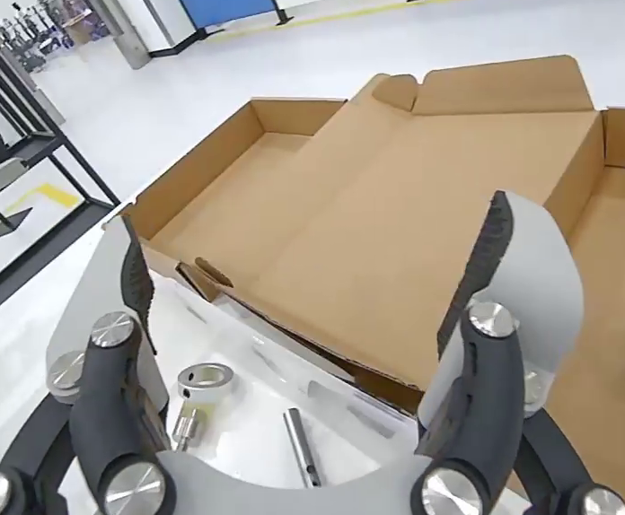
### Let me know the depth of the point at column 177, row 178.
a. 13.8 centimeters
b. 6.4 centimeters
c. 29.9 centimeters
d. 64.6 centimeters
d

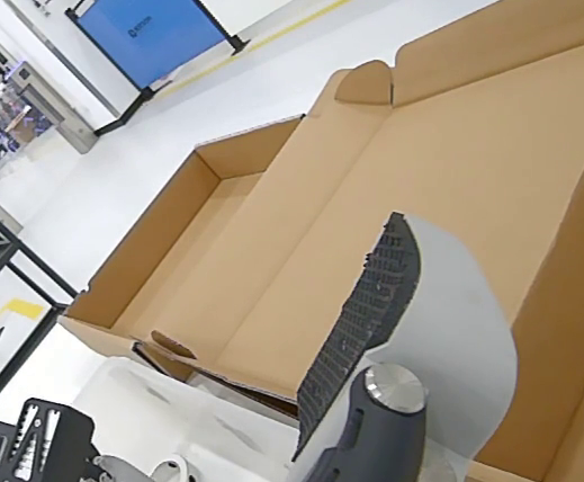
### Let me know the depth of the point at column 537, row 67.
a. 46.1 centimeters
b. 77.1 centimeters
a

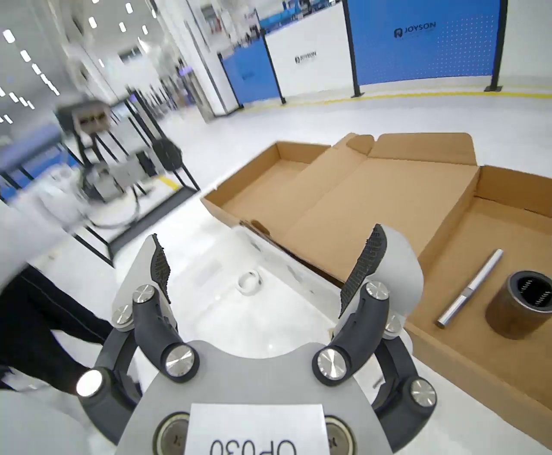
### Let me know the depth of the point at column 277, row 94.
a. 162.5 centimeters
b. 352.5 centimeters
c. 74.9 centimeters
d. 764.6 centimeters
b

